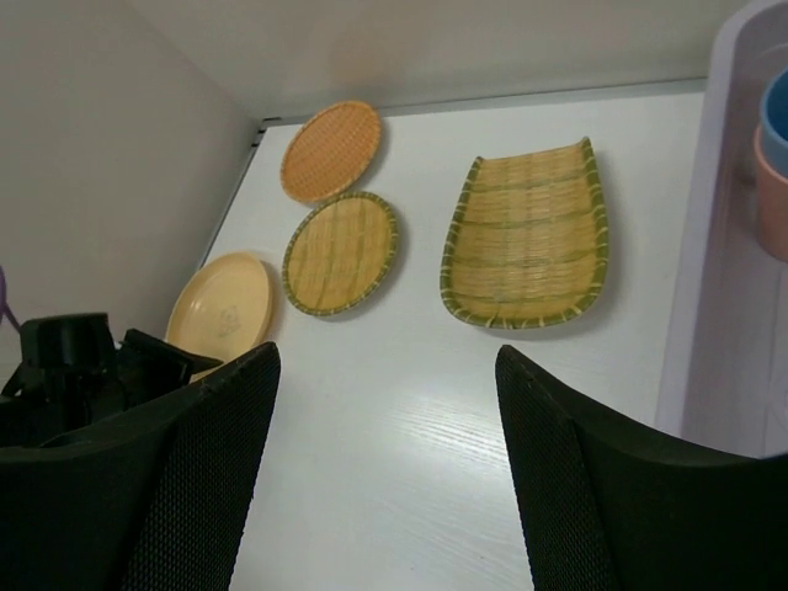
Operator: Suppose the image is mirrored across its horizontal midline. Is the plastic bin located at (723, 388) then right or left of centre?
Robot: Right
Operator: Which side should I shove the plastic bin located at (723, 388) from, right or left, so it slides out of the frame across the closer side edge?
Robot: Left
